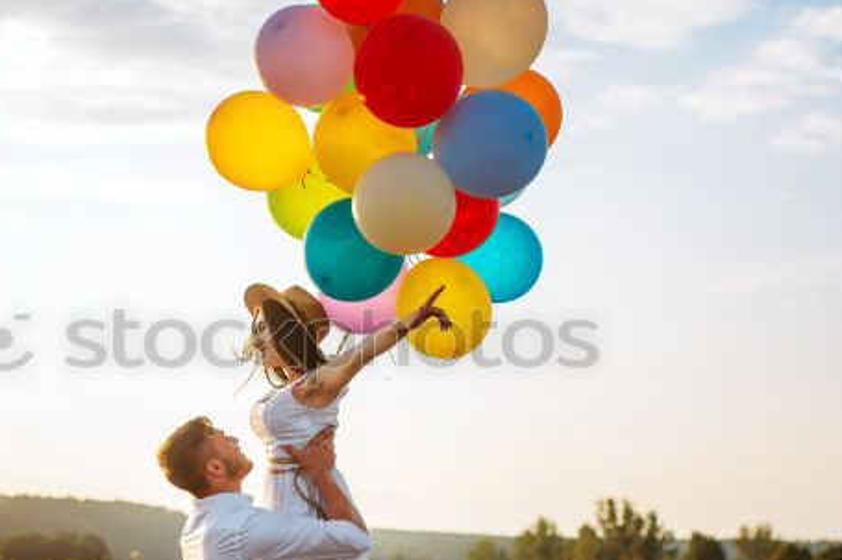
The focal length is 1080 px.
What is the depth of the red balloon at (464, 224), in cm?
465.4
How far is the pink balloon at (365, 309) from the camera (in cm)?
466.8
